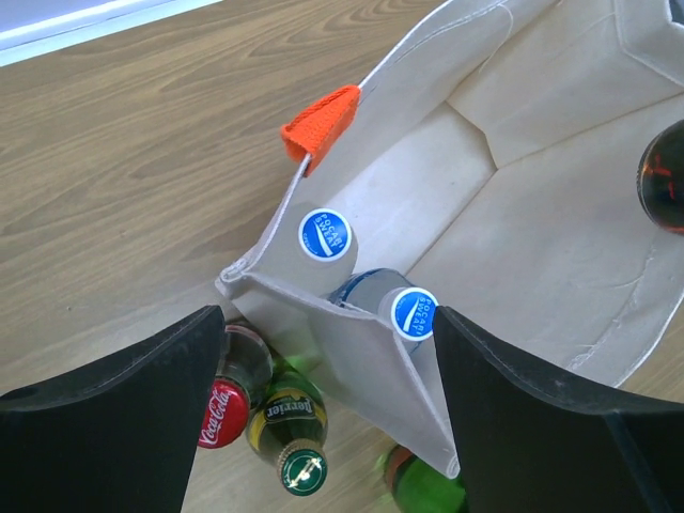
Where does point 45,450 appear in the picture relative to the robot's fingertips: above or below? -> below
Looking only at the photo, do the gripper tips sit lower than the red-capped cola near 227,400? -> no
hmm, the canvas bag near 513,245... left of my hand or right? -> right
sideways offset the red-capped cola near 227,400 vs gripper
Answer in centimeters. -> 4.1 left
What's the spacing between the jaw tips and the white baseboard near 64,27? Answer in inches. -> 17.3
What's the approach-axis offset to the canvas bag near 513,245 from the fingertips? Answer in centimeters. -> 17.4
